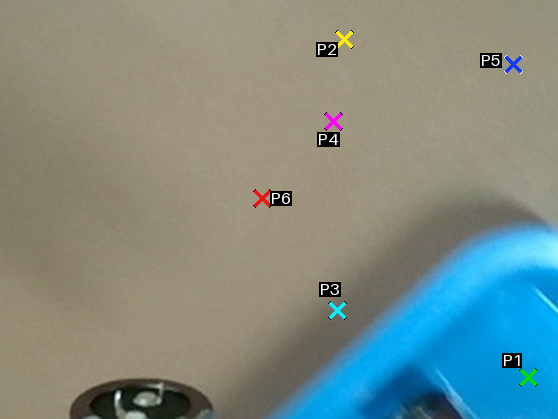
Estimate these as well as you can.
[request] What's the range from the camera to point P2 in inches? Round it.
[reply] Point P2 has a depth from the camera of 11 in.
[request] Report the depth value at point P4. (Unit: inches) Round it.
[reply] The depth at point P4 is 11 in.
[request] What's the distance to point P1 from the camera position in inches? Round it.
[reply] The depth at point P1 is 12 in.
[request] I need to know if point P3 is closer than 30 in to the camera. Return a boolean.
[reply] true
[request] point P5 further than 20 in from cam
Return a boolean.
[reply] false
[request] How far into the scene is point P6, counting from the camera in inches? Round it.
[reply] The z-distance from the camera to point P6 is 12 in.
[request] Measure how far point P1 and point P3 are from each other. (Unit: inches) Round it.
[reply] A string stretched from point P1 to point P3 would measure 3 in.
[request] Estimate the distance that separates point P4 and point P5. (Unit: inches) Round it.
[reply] The real-world distance between point P4 and point P5 is approximately 3 in.
